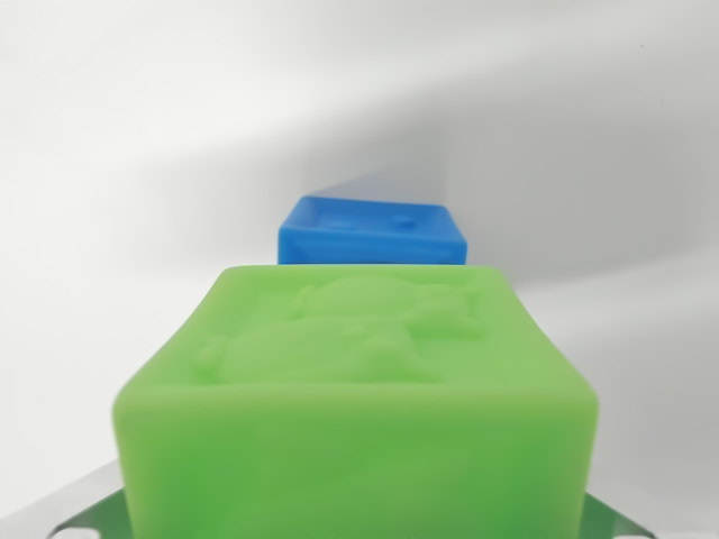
How far does the point at x=246, y=216 lie from the point of view of this shot? Use cm. -> 20.9 cm
The point at x=20, y=476 and the point at x=26, y=97: which one is nearer to the camera? -> The point at x=26, y=97
Compute the depth of the point at x=23, y=323 in camera coordinates. Use cm. -> 22.1 cm
When you look at this photo, can you tell me which of the two, the point at x=631, y=371 or the point at x=522, y=87, is positioned farther away from the camera that took it? -> The point at x=631, y=371
Report the depth value at the point at x=697, y=449. Use cm. -> 23.5 cm
The point at x=631, y=371 and the point at x=522, y=87: distance? Use cm. -> 11.8 cm
Measure the straight-line distance from the point at x=246, y=216 to the point at x=20, y=476. Use cm. -> 15.1 cm
